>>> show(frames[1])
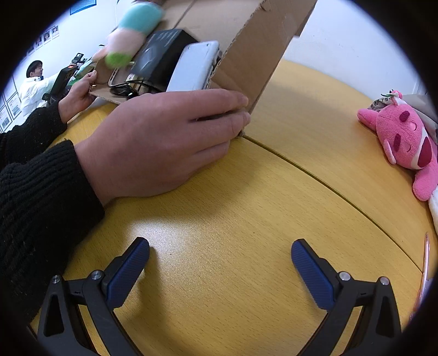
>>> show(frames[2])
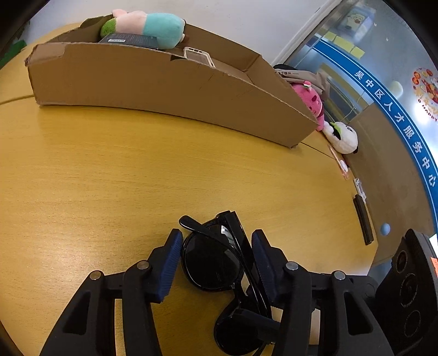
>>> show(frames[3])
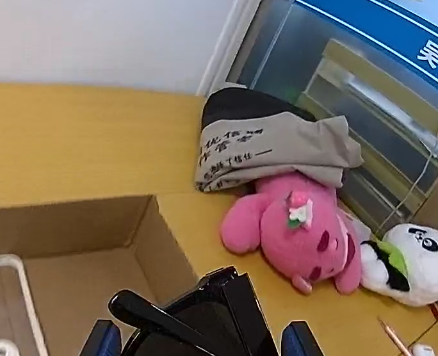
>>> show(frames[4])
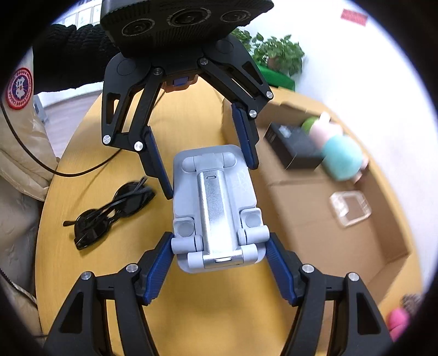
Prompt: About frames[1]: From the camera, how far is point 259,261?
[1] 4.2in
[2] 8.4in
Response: 1

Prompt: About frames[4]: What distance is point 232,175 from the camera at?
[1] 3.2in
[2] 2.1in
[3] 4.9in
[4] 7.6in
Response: 3

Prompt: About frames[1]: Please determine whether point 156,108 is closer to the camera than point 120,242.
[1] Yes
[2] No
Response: 1

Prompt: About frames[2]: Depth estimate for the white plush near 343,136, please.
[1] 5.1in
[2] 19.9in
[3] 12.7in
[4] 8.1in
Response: 2

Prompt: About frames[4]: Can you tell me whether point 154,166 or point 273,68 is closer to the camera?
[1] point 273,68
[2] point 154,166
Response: 2

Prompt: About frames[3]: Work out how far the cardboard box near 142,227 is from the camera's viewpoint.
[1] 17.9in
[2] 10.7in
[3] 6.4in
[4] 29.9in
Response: 1

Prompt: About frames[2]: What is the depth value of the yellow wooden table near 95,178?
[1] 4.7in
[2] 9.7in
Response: 1

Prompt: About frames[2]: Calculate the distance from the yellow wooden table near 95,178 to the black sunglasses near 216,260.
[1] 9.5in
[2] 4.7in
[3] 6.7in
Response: 2

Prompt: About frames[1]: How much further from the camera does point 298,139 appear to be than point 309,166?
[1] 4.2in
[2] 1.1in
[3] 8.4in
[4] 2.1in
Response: 2

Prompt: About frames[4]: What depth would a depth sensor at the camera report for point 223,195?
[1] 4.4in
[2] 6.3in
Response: 1

